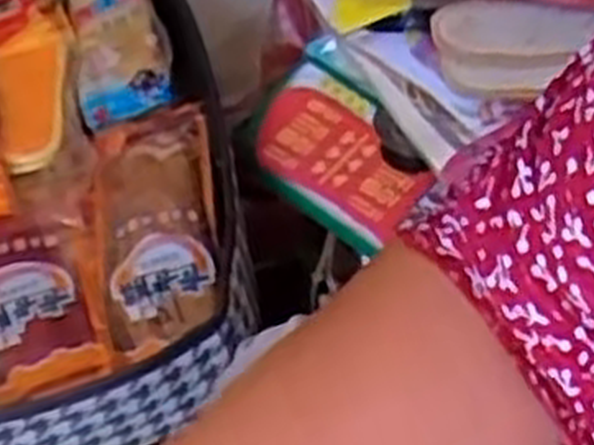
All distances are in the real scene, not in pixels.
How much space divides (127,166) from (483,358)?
48.4 centimetres

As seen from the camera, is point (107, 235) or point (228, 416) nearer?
point (228, 416)

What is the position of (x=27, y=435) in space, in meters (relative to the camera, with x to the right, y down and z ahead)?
(-0.155, 0.123, 0.667)

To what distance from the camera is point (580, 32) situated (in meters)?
0.68

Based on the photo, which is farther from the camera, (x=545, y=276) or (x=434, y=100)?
(x=434, y=100)

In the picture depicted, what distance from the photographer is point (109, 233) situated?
2.584 ft

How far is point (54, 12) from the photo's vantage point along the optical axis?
0.91 meters

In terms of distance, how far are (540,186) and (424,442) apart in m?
0.09

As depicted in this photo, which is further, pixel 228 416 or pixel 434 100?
pixel 434 100

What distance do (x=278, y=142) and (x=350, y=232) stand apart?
85mm

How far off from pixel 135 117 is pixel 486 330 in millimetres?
491

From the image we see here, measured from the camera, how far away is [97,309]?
0.73 meters

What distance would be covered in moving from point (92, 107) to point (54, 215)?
8.5 centimetres

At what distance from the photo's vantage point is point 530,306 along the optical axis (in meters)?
0.35

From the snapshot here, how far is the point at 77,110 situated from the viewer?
83.5 centimetres

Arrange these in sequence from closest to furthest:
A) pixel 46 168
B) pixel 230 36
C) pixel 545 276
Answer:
pixel 545 276
pixel 46 168
pixel 230 36

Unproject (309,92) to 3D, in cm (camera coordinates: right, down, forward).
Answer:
(0.9, -9.0, 80.9)

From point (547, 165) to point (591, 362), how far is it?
0.208 ft

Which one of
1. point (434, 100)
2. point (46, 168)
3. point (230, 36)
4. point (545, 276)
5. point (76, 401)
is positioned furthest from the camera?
point (230, 36)

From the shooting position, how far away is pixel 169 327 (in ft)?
2.36

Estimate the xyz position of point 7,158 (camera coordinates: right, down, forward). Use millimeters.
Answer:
(-201, -44, 819)

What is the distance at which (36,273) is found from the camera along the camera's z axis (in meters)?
0.75

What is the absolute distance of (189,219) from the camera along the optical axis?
0.77 meters
